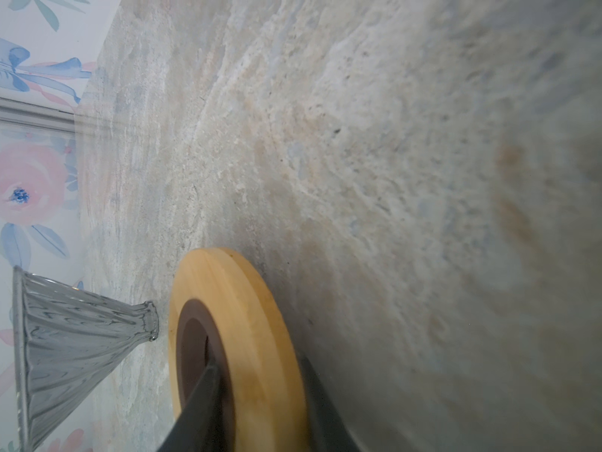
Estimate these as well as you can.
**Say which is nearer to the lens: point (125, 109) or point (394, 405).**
Point (394, 405), it seems.

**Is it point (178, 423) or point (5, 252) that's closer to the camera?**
Point (178, 423).

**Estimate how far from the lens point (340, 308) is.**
It's 91 mm away.

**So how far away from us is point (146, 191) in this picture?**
Approximately 196 mm.

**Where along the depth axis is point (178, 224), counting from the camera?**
I'd say 163 mm.

